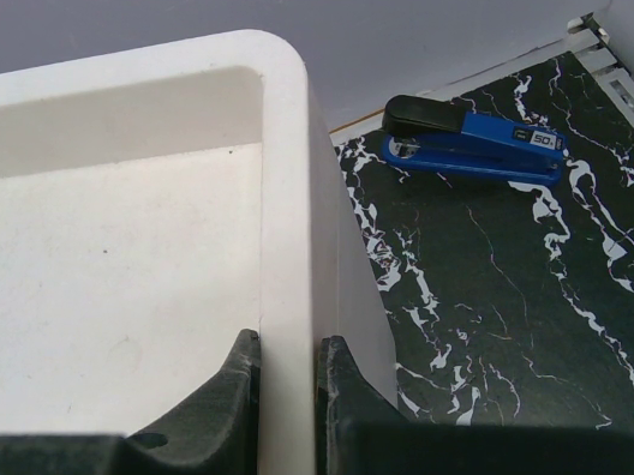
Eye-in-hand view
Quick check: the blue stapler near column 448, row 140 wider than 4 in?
no

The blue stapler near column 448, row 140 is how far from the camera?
I'd estimate 17.1 in.

